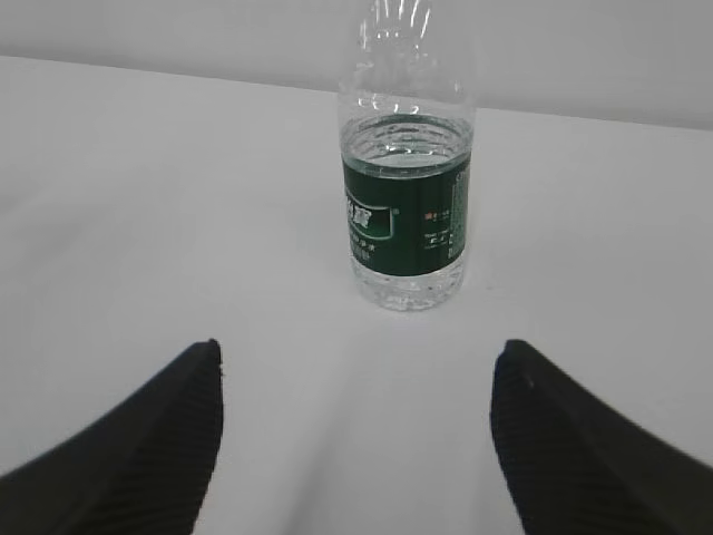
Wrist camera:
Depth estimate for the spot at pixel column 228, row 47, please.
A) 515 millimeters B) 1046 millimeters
A)
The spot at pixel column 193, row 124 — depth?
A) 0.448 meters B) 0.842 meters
A)
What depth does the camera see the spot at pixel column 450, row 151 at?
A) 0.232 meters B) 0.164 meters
A)
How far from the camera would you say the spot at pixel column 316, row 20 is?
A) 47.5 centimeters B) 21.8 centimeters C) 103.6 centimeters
A)
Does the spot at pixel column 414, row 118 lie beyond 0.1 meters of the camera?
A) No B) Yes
B)
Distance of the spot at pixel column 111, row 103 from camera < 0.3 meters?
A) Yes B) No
B)
